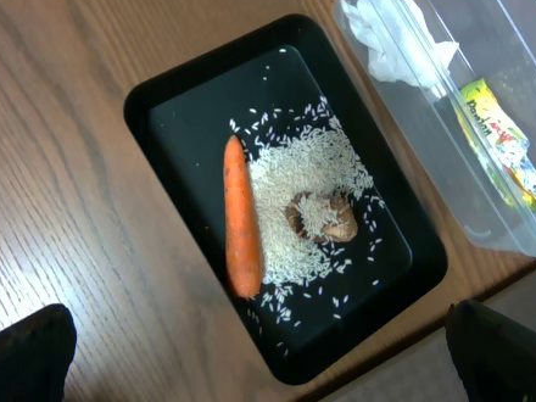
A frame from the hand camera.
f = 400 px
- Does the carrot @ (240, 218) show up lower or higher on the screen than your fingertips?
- Higher.
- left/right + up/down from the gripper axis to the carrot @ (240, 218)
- Left 18 millimeters / down 99 millimeters.
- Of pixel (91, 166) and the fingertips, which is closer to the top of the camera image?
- Pixel (91, 166).
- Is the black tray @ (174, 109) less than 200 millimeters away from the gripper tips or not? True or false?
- False.
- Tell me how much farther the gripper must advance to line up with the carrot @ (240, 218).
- 213 millimeters.
